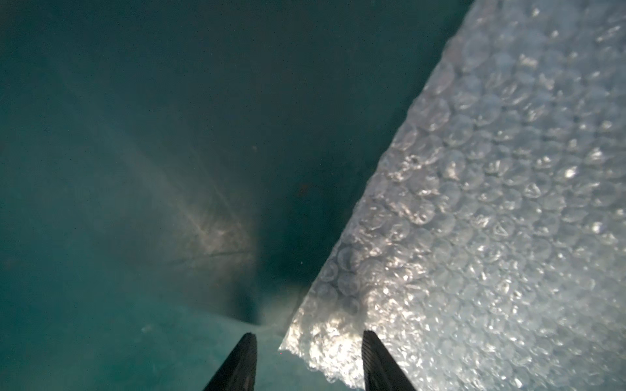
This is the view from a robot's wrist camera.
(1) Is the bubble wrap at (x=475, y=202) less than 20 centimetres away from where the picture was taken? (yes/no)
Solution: Yes
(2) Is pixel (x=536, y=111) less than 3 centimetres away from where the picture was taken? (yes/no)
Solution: No
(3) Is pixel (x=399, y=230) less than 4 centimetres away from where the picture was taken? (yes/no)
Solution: No
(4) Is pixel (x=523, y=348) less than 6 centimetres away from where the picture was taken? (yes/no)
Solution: No
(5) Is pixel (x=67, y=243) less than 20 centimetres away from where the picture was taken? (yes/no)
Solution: Yes
